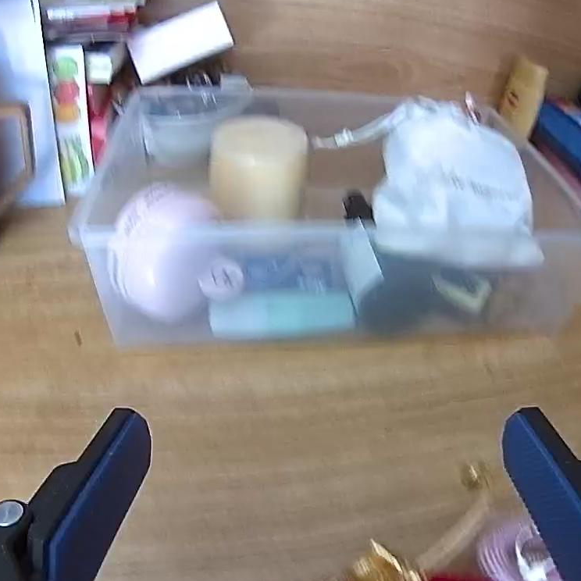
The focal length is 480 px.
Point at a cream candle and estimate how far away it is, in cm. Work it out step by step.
Pixel: (258, 164)
Endpoints: (209, 165), (308, 169)
Apparent span = √((308 - 209)² + (169 - 165)²) = 99 px
True span ≈ 5.3 cm
Depth = focal length × true span / apparent span = 480 × 5.3 / 99 = 25.7 cm
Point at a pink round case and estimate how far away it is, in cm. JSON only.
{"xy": [161, 263], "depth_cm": 18.5}
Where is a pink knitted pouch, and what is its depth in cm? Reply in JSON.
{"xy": [507, 550], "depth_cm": 14.9}
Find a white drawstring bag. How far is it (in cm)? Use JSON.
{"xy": [452, 176], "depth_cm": 23.3}
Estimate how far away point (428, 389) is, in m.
0.230
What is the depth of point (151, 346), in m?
0.224
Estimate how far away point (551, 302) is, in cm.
25.0
